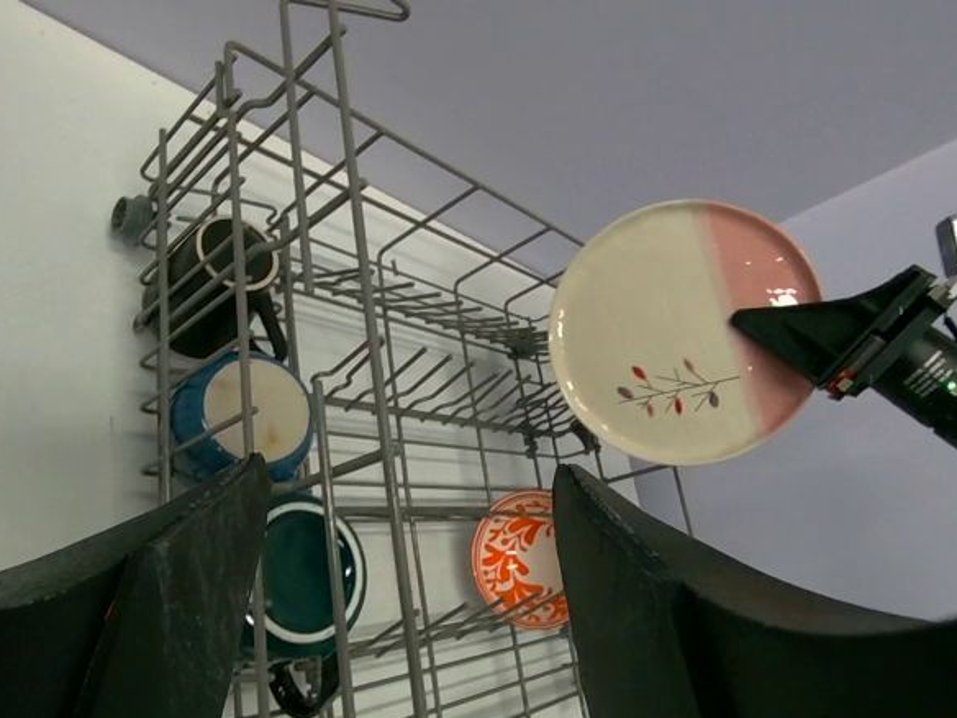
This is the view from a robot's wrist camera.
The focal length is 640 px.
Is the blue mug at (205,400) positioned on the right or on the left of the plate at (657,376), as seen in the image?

Left

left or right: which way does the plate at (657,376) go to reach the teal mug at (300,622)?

Left

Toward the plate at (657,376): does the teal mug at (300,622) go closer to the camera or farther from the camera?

Farther

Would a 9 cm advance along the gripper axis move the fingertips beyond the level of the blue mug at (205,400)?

No

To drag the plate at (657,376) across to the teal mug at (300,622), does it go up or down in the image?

Down

